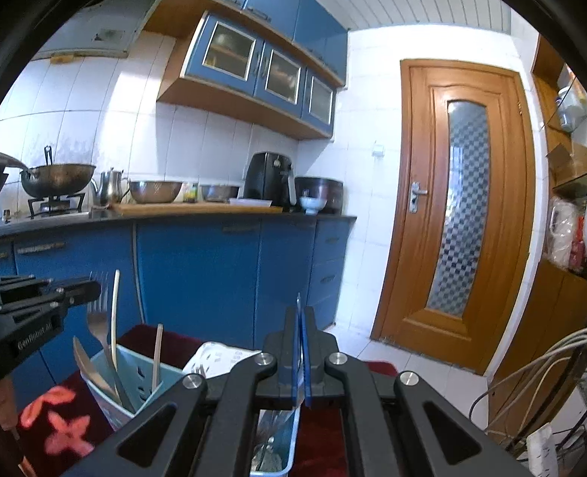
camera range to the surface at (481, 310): 96.2 centimetres
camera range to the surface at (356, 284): 149.4 centimetres
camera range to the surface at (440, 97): 102.1 centimetres
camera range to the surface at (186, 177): 108.8 centimetres
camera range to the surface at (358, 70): 133.6 centimetres
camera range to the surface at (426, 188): 116.6 centimetres
